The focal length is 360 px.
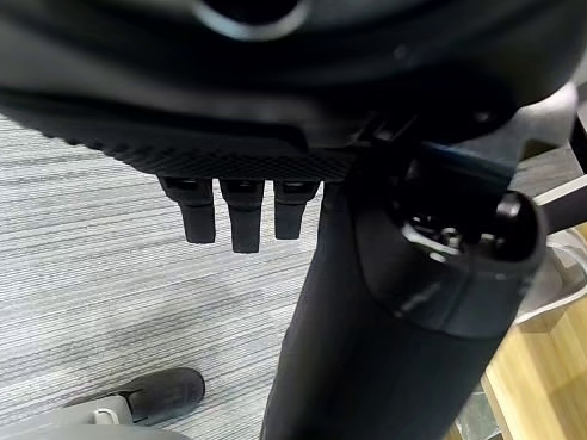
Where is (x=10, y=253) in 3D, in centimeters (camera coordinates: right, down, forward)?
(-38.6, 4.6, 48.2)

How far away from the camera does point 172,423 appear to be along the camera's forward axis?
48.1 cm

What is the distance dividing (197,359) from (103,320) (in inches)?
5.62

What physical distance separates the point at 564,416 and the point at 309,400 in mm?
445

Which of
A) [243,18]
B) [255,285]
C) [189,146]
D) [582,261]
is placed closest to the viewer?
[243,18]

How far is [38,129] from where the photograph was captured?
2.40 inches

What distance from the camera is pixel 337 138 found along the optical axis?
0.204 ft

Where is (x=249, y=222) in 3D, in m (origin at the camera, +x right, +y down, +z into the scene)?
(-0.020, 0.001, 0.160)

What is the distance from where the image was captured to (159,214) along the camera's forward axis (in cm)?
55.1

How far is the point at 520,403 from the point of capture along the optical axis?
35.5 centimetres

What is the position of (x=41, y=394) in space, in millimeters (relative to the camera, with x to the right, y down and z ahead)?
(-330, 227, 450)

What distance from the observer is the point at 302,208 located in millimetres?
136

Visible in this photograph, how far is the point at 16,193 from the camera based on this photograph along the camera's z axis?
1.650 feet

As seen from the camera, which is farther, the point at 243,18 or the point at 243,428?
the point at 243,428

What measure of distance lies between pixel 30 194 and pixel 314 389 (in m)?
0.59

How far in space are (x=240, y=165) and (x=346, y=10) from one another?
0.04 m

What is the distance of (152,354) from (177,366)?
0.129 feet

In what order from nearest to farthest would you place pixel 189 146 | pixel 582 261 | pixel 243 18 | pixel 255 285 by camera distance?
pixel 243 18, pixel 189 146, pixel 582 261, pixel 255 285

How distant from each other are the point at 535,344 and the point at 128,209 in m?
0.55

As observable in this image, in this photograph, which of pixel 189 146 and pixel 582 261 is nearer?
pixel 189 146

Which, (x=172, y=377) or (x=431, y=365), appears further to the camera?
(x=172, y=377)

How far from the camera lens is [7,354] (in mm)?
451

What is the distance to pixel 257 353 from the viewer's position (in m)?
0.54
